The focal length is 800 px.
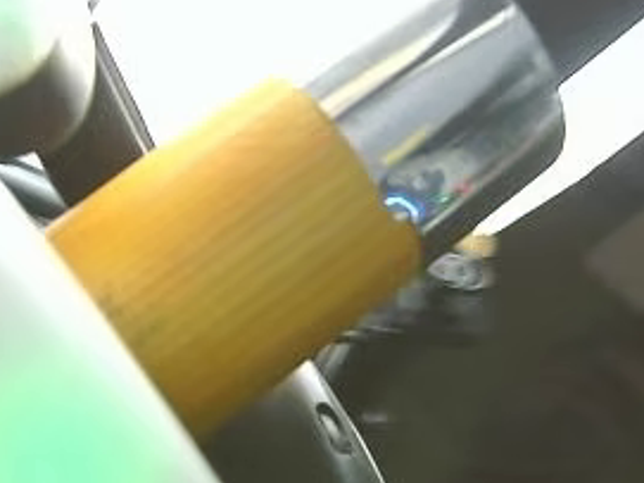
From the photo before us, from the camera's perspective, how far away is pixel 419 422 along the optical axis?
214.5 cm

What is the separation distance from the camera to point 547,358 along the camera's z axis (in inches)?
82.51

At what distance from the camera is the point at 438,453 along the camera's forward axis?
7.031ft

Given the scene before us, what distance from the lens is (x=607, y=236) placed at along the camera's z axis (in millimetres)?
2061

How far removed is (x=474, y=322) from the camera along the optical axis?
29.1 centimetres

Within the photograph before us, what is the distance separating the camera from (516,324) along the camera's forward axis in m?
2.10
